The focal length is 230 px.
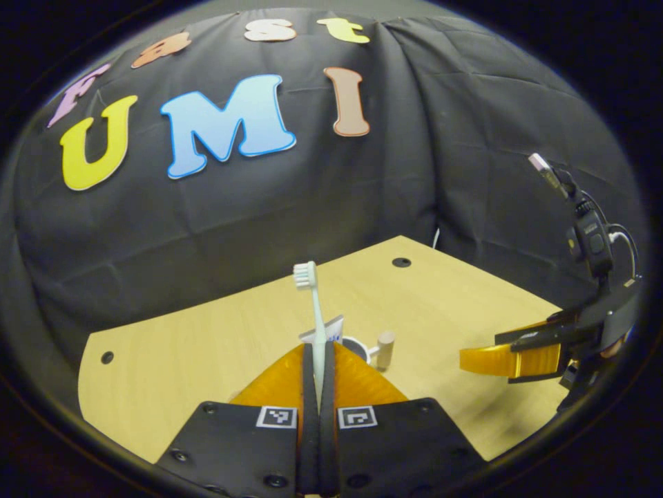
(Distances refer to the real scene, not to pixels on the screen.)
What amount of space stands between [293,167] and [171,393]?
0.759 meters

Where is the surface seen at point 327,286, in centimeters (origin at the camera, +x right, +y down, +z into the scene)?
(-1.1, 10.6, 55.2)

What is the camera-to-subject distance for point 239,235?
654 millimetres

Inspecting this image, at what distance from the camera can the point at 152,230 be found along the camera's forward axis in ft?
1.708

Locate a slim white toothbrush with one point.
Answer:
[320,333]

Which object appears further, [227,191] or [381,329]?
[227,191]

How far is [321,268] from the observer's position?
62.6 cm

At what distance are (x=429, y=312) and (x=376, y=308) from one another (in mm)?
117

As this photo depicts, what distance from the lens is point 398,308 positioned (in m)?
0.441

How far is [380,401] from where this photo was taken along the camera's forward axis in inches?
2.64

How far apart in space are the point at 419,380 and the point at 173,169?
0.851m

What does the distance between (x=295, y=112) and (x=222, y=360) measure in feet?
2.594

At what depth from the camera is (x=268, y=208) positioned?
26.02 inches

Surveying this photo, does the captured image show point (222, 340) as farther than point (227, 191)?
No

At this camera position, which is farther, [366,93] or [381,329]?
[366,93]

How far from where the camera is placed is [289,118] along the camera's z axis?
57.6 centimetres

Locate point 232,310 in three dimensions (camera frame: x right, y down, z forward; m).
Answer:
(-0.257, 0.183, 0.514)

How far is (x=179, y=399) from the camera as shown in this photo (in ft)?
0.828
